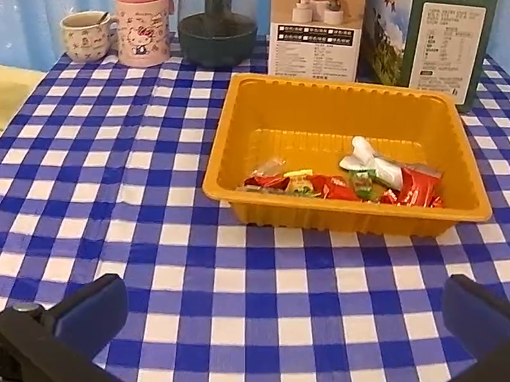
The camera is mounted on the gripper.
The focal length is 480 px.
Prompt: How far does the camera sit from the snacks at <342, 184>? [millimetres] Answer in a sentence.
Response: In this image, the depth of the snacks at <342, 184> is roughly 488 mm.

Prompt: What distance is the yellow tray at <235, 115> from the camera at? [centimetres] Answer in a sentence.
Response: The camera sees the yellow tray at <235, 115> at a depth of 52.6 cm.

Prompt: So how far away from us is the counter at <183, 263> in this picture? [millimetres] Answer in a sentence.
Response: Looking through the camera, the counter at <183, 263> is about 431 mm away.

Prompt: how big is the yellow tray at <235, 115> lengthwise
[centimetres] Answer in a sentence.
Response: Based on the photo, the length of the yellow tray at <235, 115> is estimated at 27.2 cm.

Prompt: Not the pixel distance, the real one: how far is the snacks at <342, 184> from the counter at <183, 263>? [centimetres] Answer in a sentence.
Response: The estimated distance from the counter at <183, 263> to the snacks at <342, 184> is 17.7 cm.

